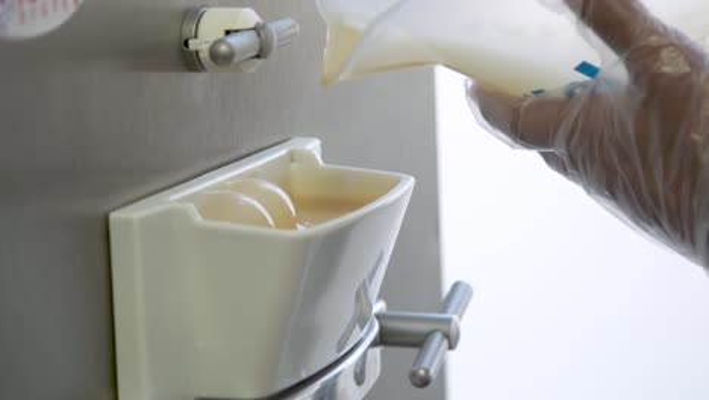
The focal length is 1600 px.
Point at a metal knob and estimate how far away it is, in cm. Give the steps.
Location: (427, 334)
Edge pixels: (409, 371), (471, 288)
Apparent size = √((471 - 409)² + (371 - 288)²) = 104 px
True size ≈ 6.4 cm
Depth = focal length × true size / apparent size = 1600 × 6.4 / 104 = 98.5 cm
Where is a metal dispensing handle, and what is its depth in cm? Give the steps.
Location: (232, 38)
Edge pixels: (181, 41), (299, 32)
Apparent size = √((299 - 181)² + (41 - 32)²) = 118 px
True size ≈ 6.4 cm
Depth = focal length × true size / apparent size = 1600 × 6.4 / 118 = 86.8 cm
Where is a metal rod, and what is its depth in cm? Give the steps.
Location: (438, 338)
Edge pixels: (417, 387), (465, 284)
Apparent size = √((465 - 417)² + (387 - 284)²) = 114 px
True size ≈ 6.7 cm
Depth = focal length × true size / apparent size = 1600 × 6.7 / 114 = 94.0 cm
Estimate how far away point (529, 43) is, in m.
0.833
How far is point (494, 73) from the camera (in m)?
0.842
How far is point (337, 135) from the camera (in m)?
1.090
